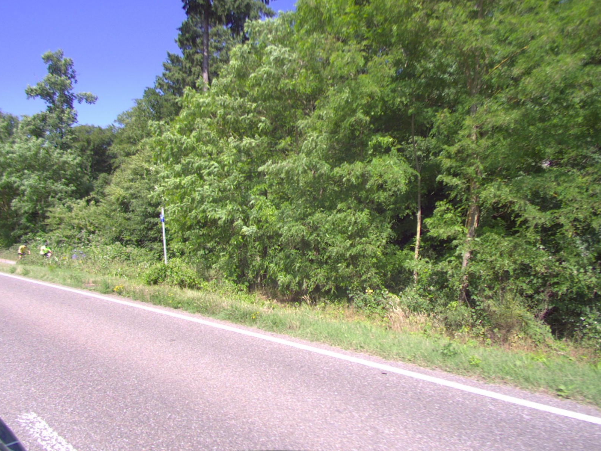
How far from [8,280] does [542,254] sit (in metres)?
14.5

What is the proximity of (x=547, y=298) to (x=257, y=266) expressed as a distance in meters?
7.13

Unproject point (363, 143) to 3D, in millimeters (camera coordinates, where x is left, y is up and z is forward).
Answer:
(-1577, 2014, 9607)

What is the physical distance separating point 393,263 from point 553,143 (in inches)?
181

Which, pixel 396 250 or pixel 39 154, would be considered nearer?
pixel 396 250

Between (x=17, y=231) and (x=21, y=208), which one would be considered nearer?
(x=21, y=208)

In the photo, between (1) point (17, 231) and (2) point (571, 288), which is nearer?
(2) point (571, 288)

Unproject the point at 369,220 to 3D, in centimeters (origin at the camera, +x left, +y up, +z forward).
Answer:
(-163, 12, 908)

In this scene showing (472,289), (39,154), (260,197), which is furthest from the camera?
(39,154)

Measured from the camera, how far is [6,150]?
32.8m

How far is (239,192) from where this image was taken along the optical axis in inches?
455

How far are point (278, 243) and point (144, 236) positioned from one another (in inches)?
690

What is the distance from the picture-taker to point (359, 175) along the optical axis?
9760mm

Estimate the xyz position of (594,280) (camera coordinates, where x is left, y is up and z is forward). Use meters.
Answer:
(-5.38, -0.98, 7.20)

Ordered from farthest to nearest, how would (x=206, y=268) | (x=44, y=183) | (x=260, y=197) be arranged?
(x=44, y=183)
(x=206, y=268)
(x=260, y=197)

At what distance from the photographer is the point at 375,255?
29.4 ft

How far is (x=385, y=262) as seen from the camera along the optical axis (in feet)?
33.6

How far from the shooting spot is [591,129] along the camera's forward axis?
812 centimetres

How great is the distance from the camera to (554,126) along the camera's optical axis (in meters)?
8.43

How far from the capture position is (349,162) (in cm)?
939

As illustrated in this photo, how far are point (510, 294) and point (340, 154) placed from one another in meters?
5.19

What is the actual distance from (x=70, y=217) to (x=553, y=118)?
32583 mm

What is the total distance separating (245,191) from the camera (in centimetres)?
1150
